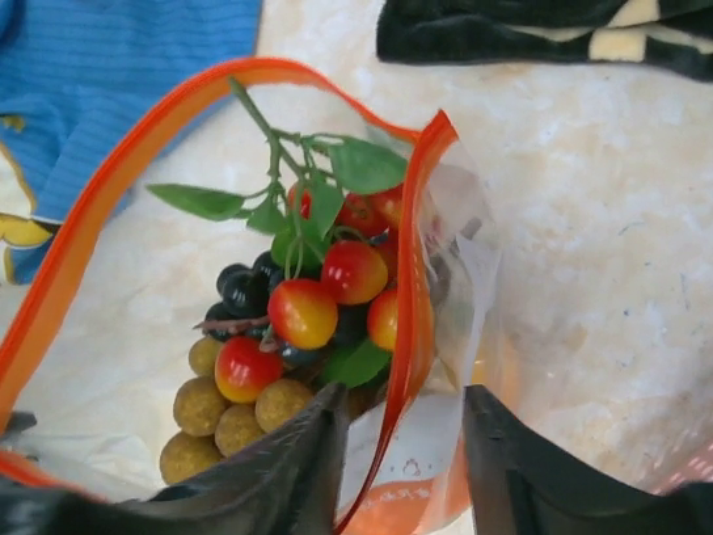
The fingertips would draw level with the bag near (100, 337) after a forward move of 200 mm.
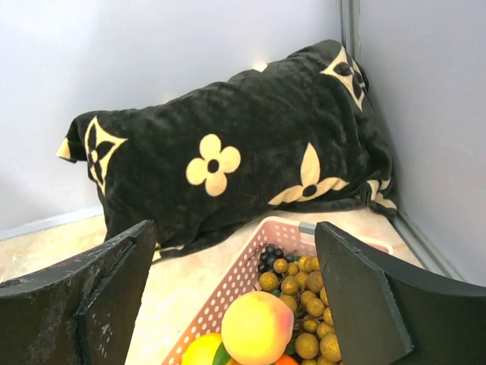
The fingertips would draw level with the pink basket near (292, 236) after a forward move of 176 mm.
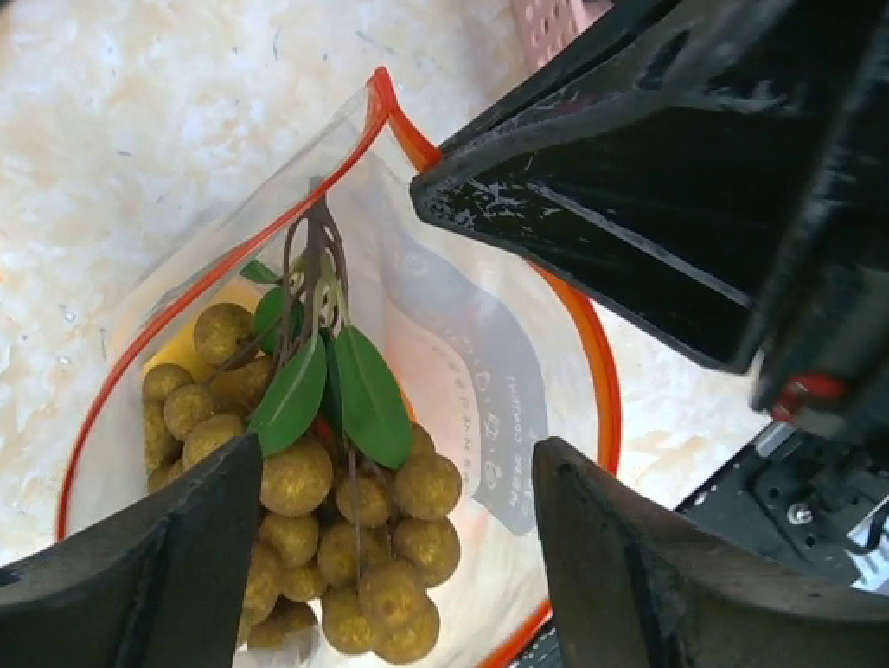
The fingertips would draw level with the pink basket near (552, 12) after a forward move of 281 mm.
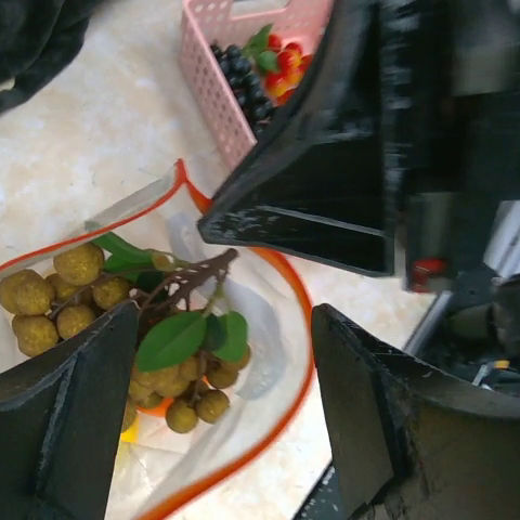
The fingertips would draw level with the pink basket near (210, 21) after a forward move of 405 mm.
